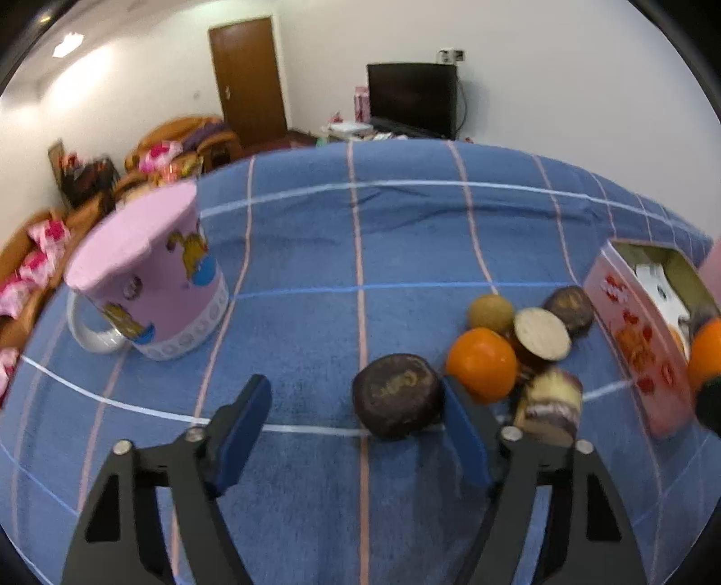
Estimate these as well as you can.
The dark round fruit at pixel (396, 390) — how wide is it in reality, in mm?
roughly 38 millimeters
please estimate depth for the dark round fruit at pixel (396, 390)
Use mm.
roughly 108 millimeters
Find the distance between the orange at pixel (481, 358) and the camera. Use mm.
roughly 110 millimeters
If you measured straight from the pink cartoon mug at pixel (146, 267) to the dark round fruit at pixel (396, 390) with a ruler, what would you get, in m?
roughly 0.130 meters
